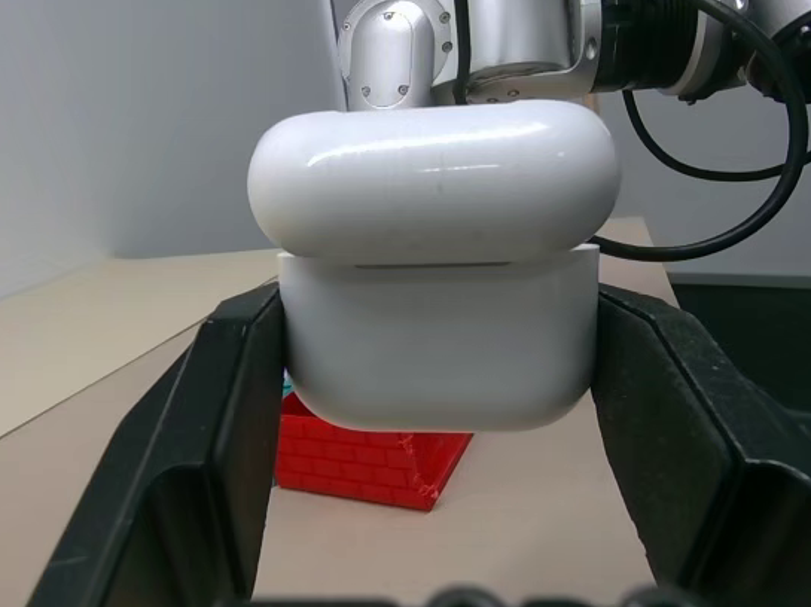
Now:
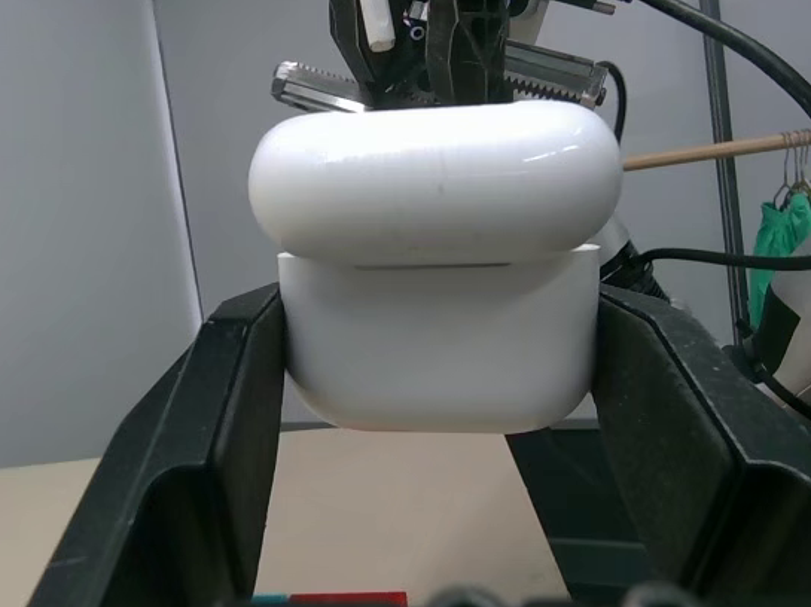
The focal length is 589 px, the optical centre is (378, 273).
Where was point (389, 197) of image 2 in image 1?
moved
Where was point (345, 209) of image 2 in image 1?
moved
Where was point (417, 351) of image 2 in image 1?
moved
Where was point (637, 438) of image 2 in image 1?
on the gripper
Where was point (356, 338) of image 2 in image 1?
moved
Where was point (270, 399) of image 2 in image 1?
on the gripper
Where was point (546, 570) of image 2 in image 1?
hidden
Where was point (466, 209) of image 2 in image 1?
moved
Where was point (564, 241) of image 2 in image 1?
on the gripper
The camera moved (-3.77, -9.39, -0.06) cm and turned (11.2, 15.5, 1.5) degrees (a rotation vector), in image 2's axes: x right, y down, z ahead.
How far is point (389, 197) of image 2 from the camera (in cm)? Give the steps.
Same point in image 1: it moved, so can't triangulate
Depth by eye: about 7.4 cm
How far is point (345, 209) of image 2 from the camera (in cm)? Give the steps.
Same point in image 1: it moved, so can't triangulate
Depth by eye: about 7.5 cm
